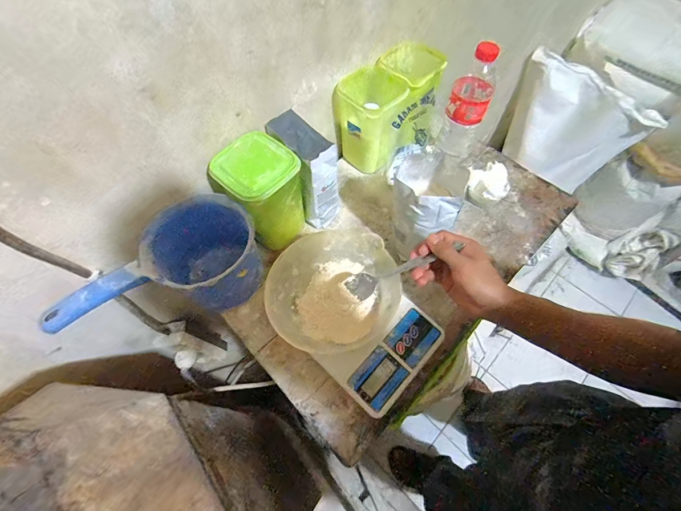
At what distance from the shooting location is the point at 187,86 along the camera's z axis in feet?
1.226

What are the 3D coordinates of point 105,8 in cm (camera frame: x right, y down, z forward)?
(-19.9, -21.0, 28.8)

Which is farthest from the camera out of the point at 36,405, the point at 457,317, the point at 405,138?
the point at 405,138

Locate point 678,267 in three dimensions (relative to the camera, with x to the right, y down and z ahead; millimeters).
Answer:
(1399, 48, 1302)

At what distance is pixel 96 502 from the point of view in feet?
0.944

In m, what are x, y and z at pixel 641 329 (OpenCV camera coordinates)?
(0.340, 0.083, 0.357)

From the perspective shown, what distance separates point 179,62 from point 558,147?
1.269m

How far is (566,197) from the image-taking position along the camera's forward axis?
58.5cm

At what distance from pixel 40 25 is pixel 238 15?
176mm

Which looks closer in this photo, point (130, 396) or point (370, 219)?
point (130, 396)

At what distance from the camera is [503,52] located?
101.0 centimetres

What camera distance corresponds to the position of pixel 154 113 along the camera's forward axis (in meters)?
0.369

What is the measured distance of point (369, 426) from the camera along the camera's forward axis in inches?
16.74

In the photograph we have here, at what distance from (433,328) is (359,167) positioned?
337mm

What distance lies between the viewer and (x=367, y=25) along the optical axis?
0.506 metres

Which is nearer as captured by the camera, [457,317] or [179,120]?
[179,120]

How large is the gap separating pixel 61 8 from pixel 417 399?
2.106 ft

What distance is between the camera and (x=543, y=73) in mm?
988

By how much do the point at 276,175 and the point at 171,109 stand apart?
5.28 inches

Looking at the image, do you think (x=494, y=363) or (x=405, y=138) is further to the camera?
(x=494, y=363)

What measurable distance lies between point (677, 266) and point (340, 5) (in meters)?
1.681

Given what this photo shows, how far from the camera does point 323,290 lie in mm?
463

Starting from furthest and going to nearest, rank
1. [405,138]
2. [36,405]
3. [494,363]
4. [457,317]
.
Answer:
[494,363]
[405,138]
[457,317]
[36,405]
